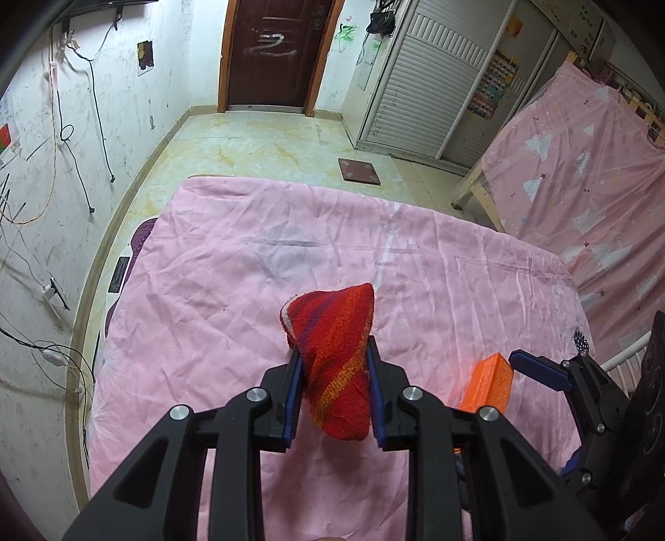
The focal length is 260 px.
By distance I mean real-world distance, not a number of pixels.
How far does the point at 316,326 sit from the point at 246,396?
4.4 cm

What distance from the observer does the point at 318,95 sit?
1869 mm

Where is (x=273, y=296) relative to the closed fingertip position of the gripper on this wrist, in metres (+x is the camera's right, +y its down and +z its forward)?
(-0.040, -0.027, 0.034)

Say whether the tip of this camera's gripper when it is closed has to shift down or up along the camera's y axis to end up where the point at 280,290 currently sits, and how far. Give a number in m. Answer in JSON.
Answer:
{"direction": "up", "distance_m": 0.031}

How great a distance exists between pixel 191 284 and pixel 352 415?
13.0 cm

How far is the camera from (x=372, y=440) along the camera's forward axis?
129mm

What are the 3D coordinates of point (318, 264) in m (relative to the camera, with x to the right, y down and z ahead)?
(-0.011, -0.014, 0.187)

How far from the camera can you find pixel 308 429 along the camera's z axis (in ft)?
0.409

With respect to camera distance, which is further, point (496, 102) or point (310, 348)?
point (496, 102)

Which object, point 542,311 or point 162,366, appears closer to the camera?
point 162,366

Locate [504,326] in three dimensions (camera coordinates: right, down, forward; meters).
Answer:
(0.164, 0.041, 0.204)

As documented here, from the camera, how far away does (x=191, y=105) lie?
1.639 meters

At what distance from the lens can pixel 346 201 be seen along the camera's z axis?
225 millimetres

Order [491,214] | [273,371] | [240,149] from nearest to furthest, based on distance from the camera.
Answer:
[273,371] < [491,214] < [240,149]

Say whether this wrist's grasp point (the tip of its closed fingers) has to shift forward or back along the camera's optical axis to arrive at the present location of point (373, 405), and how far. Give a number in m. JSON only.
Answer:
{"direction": "back", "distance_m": 0.048}

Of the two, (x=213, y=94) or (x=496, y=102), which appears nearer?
(x=496, y=102)

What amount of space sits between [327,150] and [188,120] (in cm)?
130.4

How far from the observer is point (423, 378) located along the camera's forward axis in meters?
0.159

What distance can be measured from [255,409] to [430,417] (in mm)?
55

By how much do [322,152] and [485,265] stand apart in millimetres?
1730

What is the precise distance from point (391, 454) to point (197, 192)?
0.251m

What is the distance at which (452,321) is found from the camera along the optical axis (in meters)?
0.191

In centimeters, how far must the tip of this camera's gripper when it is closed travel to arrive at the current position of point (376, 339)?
4.6

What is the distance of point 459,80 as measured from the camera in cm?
127.2

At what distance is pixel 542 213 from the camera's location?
1.035m

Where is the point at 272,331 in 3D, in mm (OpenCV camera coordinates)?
(-38, 29, 152)

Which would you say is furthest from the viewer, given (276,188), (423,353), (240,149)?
(240,149)
